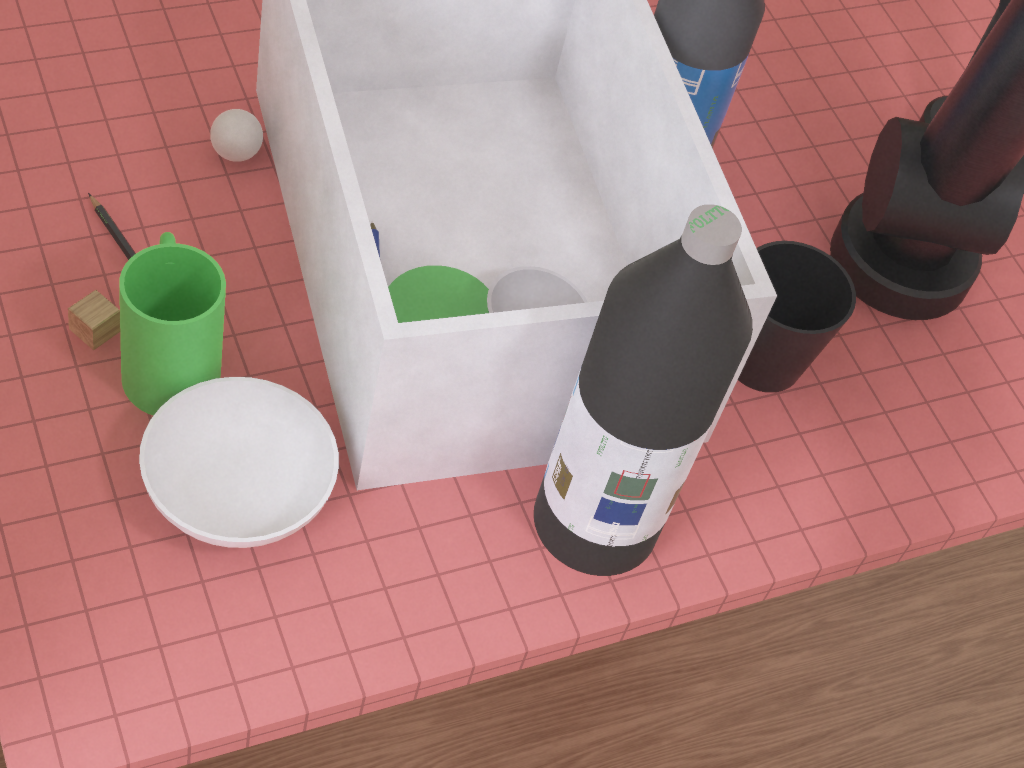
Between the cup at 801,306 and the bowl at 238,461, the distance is 0.43 m.
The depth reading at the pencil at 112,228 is 1.24 m.
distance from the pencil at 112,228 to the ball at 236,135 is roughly 0.12 m
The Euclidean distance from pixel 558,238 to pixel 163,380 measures 0.34 m.
